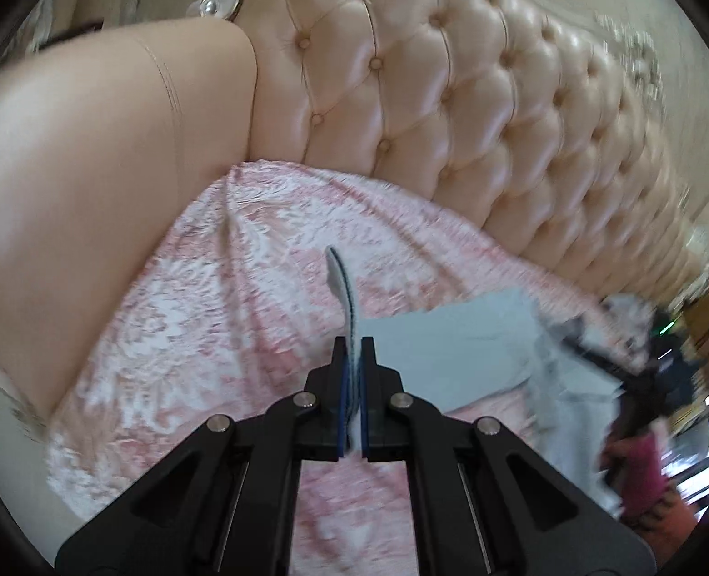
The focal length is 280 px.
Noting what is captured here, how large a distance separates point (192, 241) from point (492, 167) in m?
0.48

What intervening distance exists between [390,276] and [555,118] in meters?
0.45

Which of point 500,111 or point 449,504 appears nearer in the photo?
point 449,504

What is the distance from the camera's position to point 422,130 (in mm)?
390

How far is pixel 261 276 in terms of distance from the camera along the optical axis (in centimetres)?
26.4

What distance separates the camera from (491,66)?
0.31 m

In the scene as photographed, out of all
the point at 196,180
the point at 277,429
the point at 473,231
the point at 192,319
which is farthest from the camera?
the point at 473,231

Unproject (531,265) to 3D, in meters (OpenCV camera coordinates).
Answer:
(0.405, -0.050, 0.551)

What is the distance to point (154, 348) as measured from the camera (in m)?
0.18

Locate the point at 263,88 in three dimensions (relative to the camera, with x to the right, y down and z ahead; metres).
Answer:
(-0.135, -0.298, 0.327)

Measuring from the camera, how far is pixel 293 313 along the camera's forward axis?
249mm

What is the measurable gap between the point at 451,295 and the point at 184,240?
1.071ft

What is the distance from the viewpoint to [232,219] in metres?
0.30

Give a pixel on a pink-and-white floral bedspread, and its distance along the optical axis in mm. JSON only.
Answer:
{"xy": [206, 310], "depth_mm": 226}

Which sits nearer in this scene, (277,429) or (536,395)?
(277,429)

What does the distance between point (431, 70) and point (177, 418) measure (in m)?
0.52

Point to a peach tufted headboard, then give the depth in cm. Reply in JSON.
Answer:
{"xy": [441, 106], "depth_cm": 36.0}

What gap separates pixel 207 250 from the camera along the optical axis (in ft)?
0.88

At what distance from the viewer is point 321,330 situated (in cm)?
24.4
